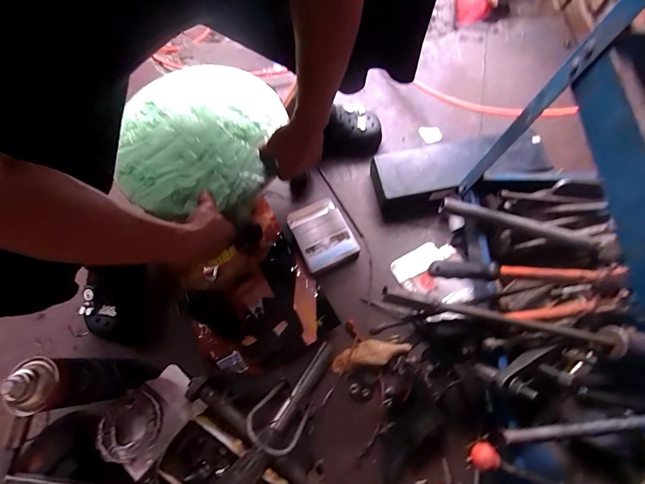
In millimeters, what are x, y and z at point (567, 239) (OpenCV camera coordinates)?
(411, -5, 546)

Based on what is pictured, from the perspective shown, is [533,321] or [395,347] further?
[395,347]

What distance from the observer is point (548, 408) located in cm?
51.3

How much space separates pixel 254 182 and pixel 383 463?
1.658 feet

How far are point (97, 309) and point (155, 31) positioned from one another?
467 millimetres

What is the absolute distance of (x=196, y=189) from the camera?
534mm

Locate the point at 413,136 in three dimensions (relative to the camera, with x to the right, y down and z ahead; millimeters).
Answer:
(216, -252, 775)

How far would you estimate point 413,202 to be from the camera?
0.718 metres

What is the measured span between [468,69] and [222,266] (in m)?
0.787

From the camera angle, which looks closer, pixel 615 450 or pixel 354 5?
pixel 354 5

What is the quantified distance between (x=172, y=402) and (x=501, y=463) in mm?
518

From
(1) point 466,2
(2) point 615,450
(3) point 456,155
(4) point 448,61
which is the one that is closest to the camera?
(2) point 615,450

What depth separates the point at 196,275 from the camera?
647mm

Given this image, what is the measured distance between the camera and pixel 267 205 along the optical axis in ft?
2.275

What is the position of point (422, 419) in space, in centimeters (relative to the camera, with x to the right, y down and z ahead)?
(16.3, 28.9, 53.5)

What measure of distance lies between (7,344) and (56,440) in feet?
0.797

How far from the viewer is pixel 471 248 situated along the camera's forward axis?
60.5cm

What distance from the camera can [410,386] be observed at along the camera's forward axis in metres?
0.566

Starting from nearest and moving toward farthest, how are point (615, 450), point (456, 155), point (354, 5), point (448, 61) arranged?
point (354, 5) < point (615, 450) < point (456, 155) < point (448, 61)

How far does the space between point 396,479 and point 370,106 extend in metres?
0.786

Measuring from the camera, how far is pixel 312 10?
1.081ft

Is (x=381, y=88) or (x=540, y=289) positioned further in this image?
(x=381, y=88)

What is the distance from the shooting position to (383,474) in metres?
0.531
